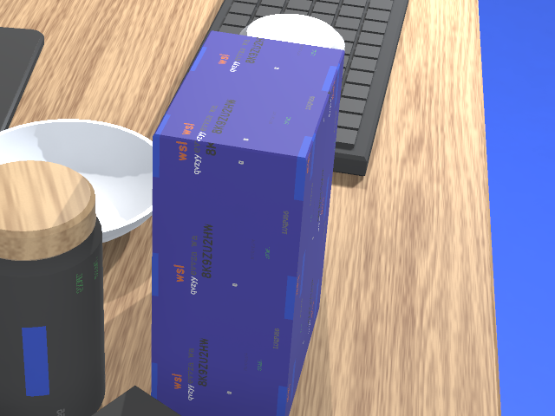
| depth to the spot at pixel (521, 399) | 70.6 in |
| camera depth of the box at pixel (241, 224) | 21.4 in |
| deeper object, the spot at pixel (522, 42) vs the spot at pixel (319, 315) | the spot at pixel (522, 42) |
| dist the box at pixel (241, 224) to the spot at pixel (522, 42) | 87.5 in |
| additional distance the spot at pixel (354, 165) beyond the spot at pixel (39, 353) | 8.9 in |
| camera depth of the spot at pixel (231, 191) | 21.1 in |
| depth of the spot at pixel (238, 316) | 22.5 in |
